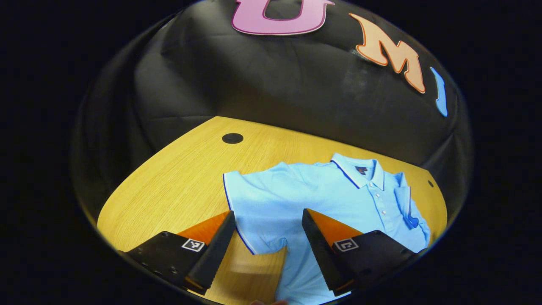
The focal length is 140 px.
Q: The shirt located at 322,199 vs the surface at 279,210: is the first one farther from the camera?
A: yes
Q: Compare the table located at 177,182 with the surface at 319,110: which one is closer to the camera?
A: table located at 177,182
Q: Of the two, the surface at 291,105 and the surface at 233,152, which one is farther back?
A: surface at 291,105
Q: Checking: how far is the table located at 177,182 from the shirt located at 322,199 in cm?
A: 23.6
Q: Of the surface at 344,134 and the surface at 220,243, which one is farther from the camera?
A: surface at 344,134
Q: I need to know if the surface at 349,159 is closer than 50 cm to the camera.
A: yes
Q: Tell me the distance between the surface at 349,159 and the surface at 233,152. In cm, please.
A: 28.4
